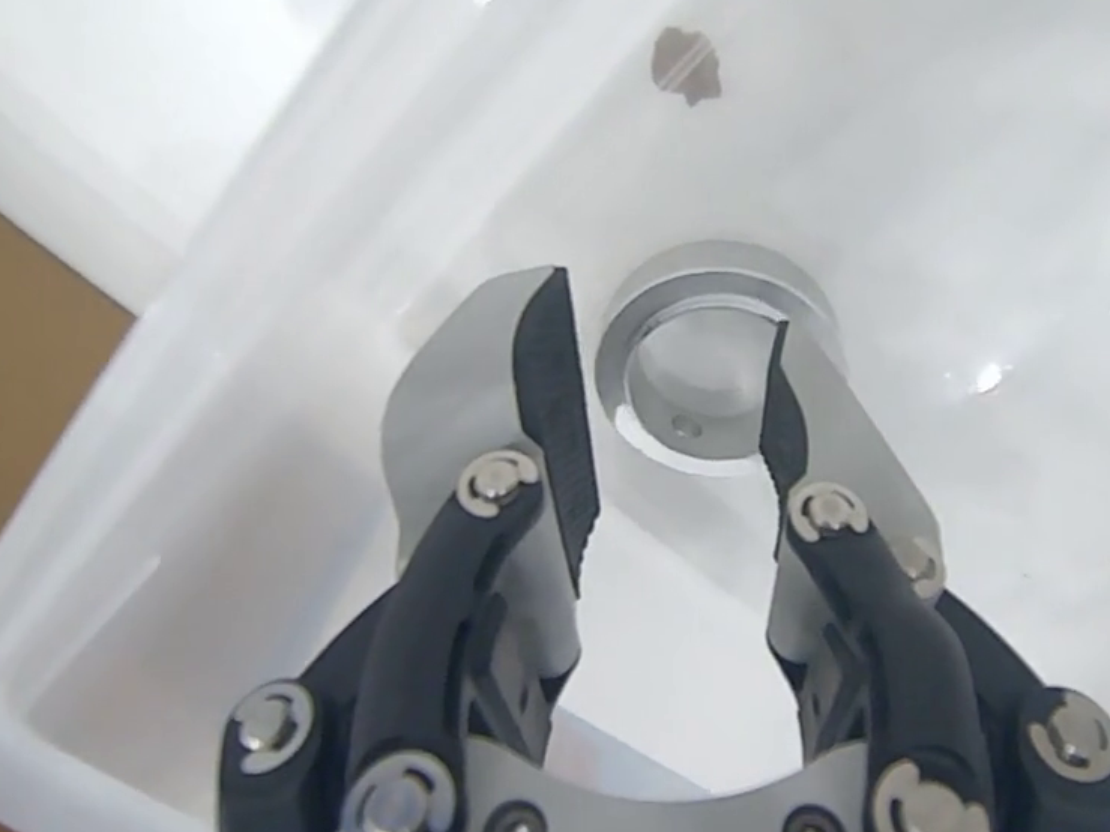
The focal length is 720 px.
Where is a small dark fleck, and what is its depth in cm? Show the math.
Location: (684, 62)
Edge pixels: (681, 29), (688, 104)
Apparent size = √((688 - 681)² + (104 - 29)²) = 75 px
Actual size ≈ 1.2 cm
Depth = focal length · actual size / apparent size = 720 · 1.2 / 75 = 11.5 cm
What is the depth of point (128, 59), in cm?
12.8
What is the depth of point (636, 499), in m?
0.17
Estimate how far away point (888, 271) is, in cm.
13.5
